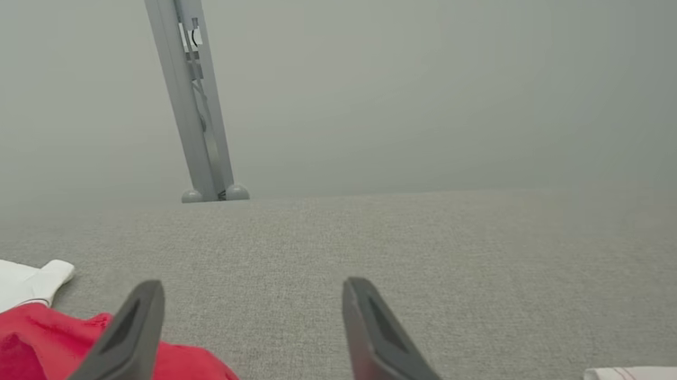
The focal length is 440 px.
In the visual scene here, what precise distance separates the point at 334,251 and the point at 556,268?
0.501ft

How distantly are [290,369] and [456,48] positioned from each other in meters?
0.526

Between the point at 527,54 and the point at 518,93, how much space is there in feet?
0.168

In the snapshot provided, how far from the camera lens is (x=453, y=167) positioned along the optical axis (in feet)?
2.401

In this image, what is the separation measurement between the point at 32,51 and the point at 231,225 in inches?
19.76

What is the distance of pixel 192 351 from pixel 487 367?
16.1cm

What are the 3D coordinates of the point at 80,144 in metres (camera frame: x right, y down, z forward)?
(-0.438, -0.084, 0.707)

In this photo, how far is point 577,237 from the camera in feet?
1.227

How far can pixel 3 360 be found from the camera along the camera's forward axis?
0.610ft

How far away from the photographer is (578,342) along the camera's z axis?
0.271 m

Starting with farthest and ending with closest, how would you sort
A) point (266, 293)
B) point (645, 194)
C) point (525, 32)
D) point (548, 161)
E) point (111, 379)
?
point (548, 161) → point (525, 32) → point (645, 194) → point (266, 293) → point (111, 379)

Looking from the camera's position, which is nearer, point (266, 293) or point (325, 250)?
point (266, 293)

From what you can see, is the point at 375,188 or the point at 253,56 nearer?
the point at 253,56

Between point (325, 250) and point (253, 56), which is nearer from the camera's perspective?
point (325, 250)

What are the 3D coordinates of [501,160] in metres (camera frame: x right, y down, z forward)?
(0.234, -0.040, 0.724)

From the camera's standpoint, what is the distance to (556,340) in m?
0.273

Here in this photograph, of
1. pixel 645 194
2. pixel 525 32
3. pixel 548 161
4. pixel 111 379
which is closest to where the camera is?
pixel 111 379

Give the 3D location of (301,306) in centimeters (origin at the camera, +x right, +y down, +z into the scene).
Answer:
(-2.4, 7.8, 29.3)

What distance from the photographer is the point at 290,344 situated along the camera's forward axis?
0.859ft

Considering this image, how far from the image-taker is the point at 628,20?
2.074 ft

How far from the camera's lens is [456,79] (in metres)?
0.670

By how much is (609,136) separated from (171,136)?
63.8 cm

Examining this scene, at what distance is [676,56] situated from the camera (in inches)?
25.60
